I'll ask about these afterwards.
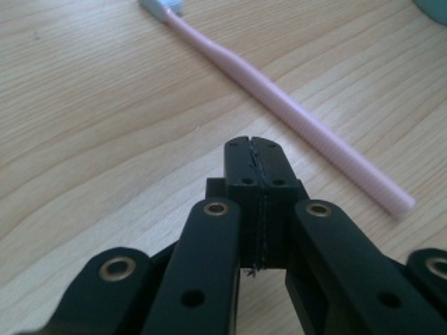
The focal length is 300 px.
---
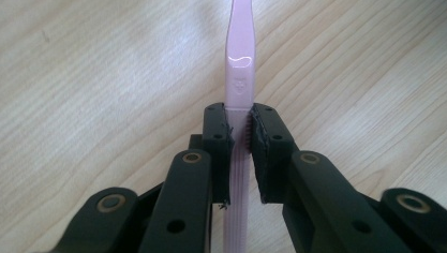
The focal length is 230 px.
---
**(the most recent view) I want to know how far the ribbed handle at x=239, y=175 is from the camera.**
0.101 m

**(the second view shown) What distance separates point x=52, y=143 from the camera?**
0.139 m

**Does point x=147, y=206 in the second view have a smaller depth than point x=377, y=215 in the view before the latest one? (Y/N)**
Y

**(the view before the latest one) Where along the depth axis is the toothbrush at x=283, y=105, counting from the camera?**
0.153 m

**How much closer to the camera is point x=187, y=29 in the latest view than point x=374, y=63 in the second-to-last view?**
0.031 m

